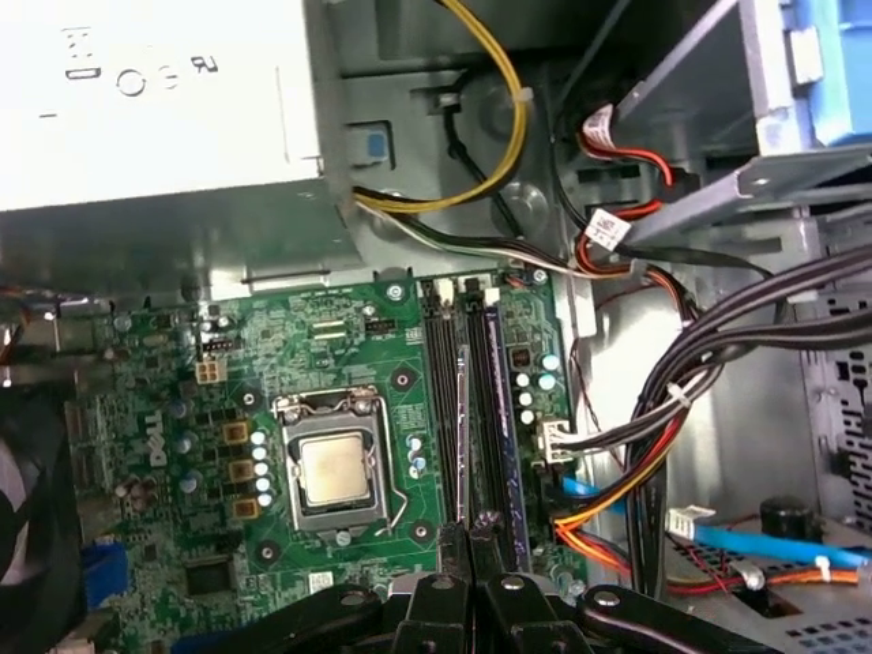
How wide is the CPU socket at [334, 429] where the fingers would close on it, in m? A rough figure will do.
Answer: 0.05
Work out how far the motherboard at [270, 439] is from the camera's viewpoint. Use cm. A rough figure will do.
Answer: 26
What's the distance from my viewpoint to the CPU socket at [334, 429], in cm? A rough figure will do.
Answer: 26
